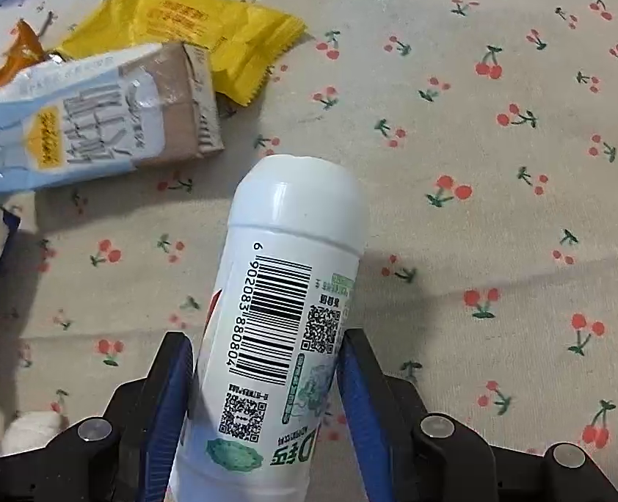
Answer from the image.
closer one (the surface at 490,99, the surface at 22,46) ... The surface at 490,99
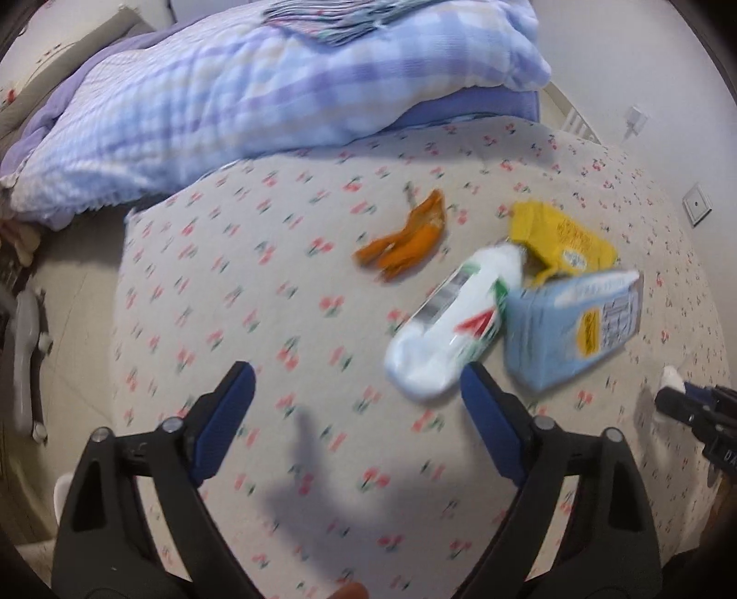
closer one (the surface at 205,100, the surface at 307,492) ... The surface at 307,492
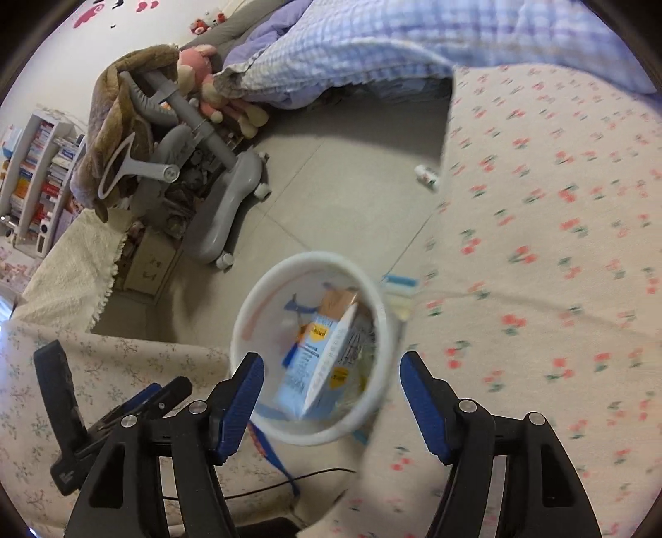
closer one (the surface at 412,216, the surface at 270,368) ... The surface at 270,368
